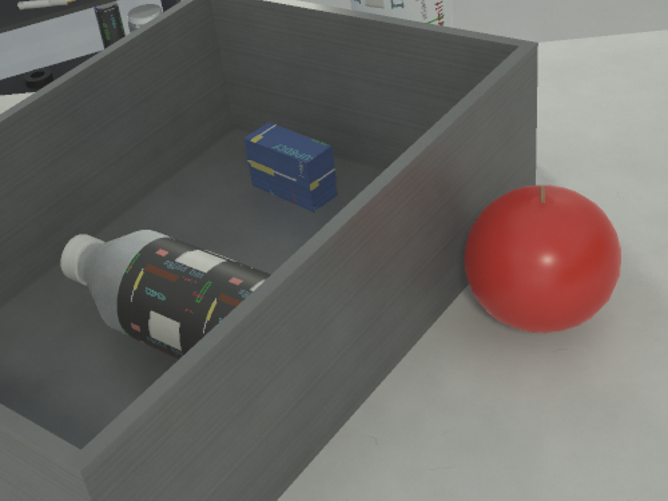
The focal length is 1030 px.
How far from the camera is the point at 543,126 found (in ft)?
2.53

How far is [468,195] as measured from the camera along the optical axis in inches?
23.68

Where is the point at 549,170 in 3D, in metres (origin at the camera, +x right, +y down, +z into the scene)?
(0.148, -0.055, 0.726)

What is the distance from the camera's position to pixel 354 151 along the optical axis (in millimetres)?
749

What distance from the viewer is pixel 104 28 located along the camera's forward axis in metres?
2.21

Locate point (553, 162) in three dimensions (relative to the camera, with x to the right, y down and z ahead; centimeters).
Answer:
(15.2, -6.1, 73.4)

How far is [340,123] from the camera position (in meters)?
0.74

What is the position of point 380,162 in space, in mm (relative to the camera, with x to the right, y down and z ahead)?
(33, -63, 740)

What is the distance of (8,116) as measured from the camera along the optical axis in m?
0.62

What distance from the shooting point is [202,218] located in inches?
28.33

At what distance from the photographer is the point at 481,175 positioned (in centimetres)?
60.9

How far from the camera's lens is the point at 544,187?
0.56 metres
